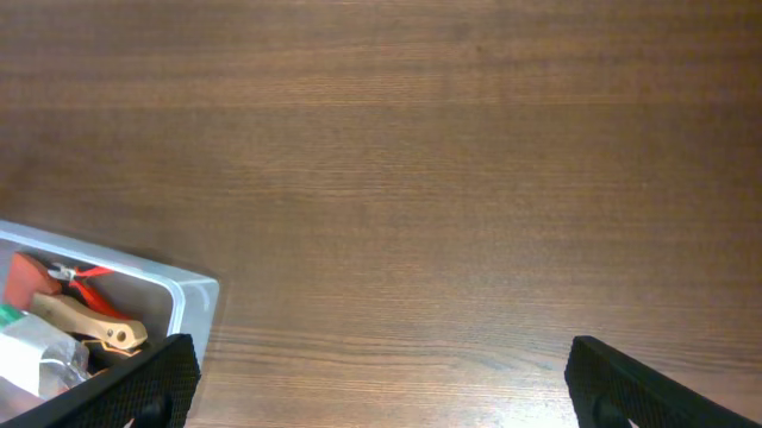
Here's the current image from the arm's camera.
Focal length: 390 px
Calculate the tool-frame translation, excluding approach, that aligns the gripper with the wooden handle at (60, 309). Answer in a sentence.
The sideways and vertical offset from the gripper's axis to the wooden handle at (60, 309) is 32.4 cm left and 18.0 cm down.
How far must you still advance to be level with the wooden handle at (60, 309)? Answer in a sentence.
The along-axis distance from the fingertips to the wooden handle at (60, 309) works out to 23.8 cm.
